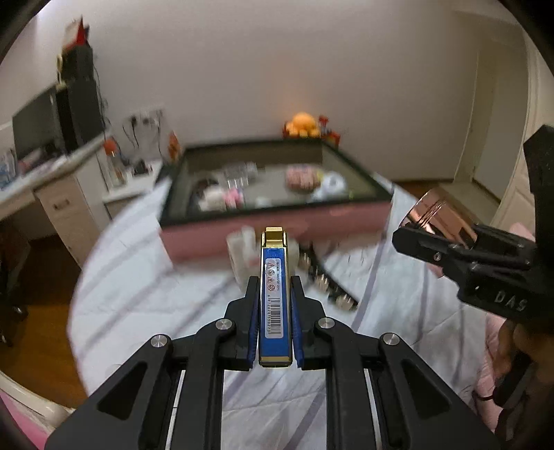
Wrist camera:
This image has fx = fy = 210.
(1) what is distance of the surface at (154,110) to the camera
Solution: 957 millimeters
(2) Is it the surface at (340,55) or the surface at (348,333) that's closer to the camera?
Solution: the surface at (348,333)
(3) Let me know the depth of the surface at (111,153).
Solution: 785 millimeters
